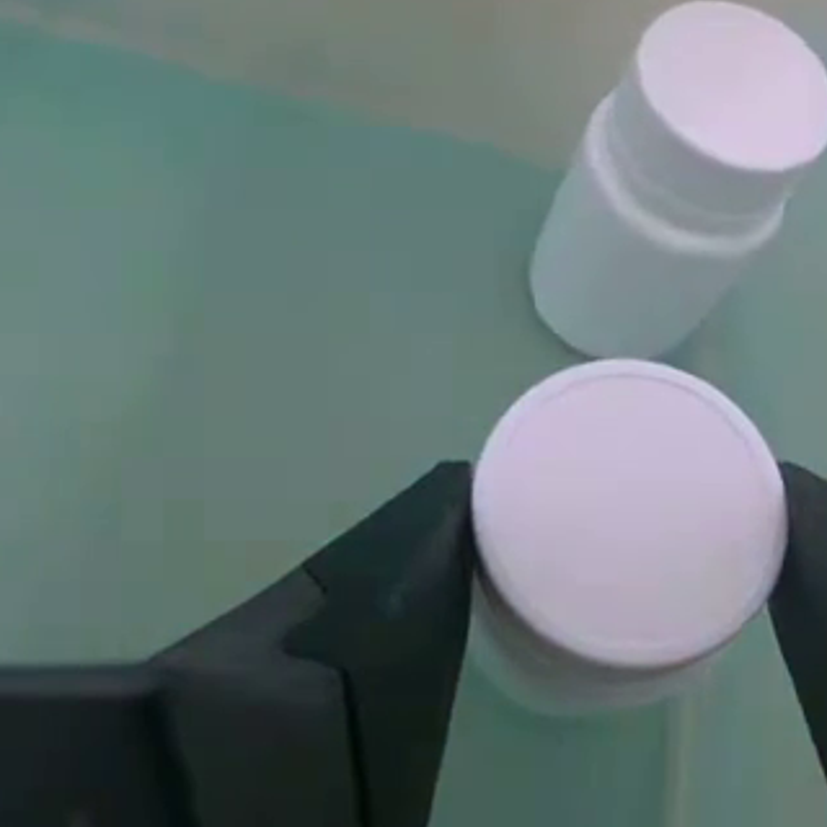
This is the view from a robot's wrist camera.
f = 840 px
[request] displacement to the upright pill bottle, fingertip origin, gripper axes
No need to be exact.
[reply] 0 millimeters right, 8 millimeters up, 12 millimeters back
